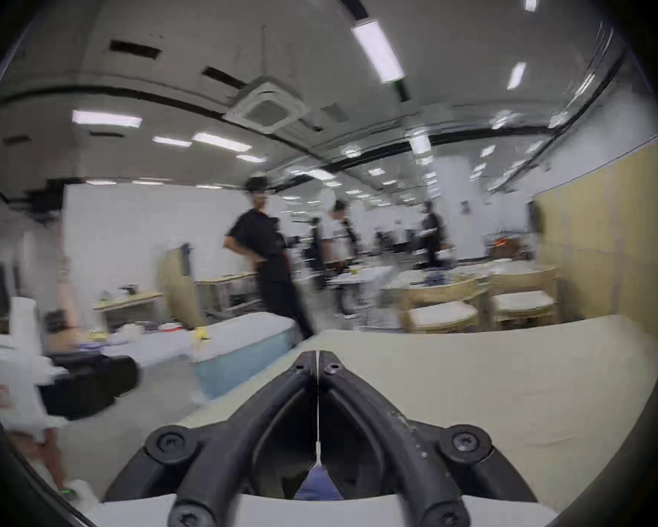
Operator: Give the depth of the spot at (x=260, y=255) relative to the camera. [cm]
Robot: The camera is 156.3 cm from the spot at (x=260, y=255).
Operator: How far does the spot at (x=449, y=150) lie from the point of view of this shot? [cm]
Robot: About 545.6 cm.
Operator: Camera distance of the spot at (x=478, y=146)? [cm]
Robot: 505.7 cm or so.
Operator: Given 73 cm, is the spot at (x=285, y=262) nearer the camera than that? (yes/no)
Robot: No.
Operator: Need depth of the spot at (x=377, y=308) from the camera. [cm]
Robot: Roughly 214.4 cm.
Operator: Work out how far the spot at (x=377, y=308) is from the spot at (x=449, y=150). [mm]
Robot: 6196 mm
